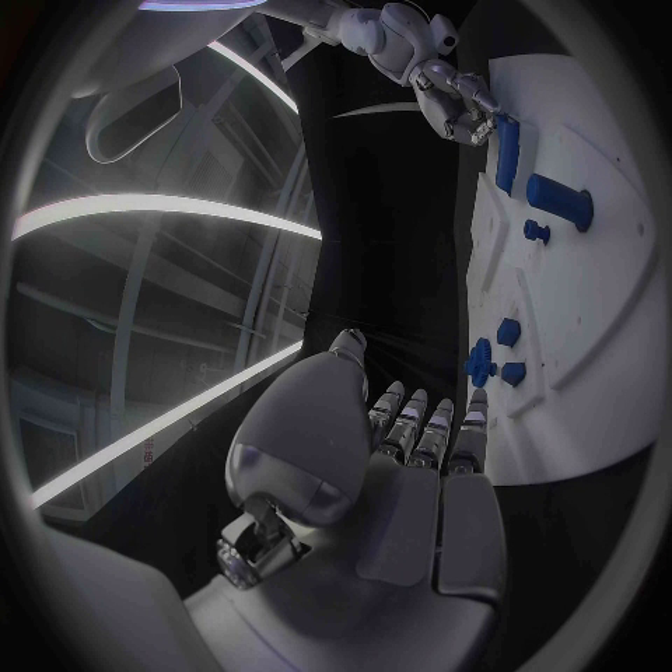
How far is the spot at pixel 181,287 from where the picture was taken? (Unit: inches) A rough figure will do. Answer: About 64 in.
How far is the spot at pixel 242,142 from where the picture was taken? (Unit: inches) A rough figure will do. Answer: About 81 in.
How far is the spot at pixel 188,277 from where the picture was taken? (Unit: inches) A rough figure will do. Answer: About 66 in.
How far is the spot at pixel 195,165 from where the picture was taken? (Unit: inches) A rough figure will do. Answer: About 63 in.
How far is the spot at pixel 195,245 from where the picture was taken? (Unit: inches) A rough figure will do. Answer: About 67 in.
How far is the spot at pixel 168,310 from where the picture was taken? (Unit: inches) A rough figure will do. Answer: About 63 in.
